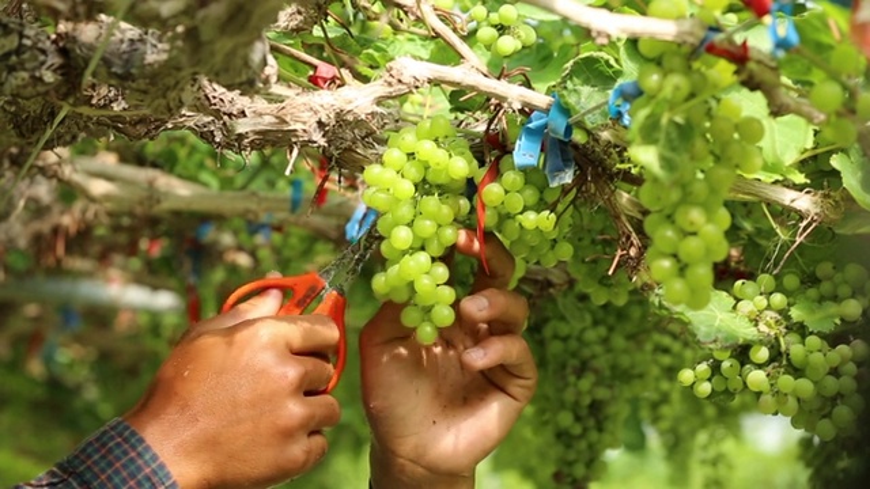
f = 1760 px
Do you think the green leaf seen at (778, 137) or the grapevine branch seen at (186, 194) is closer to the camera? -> The green leaf, I think.
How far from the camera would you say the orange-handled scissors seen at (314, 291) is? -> The orange-handled scissors seen at (314, 291) sits about 1.50 m away.
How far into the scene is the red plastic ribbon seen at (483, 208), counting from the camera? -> 1.40 m from the camera.
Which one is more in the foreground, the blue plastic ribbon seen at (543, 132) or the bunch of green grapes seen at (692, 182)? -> Going with the bunch of green grapes.
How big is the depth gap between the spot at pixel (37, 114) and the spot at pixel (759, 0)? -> Looks like 0.25 m.
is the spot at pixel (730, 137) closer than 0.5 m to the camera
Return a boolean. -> False
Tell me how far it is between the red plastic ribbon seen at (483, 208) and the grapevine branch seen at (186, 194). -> Approximately 0.88 m.
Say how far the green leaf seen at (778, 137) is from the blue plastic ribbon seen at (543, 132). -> Around 0.18 m.
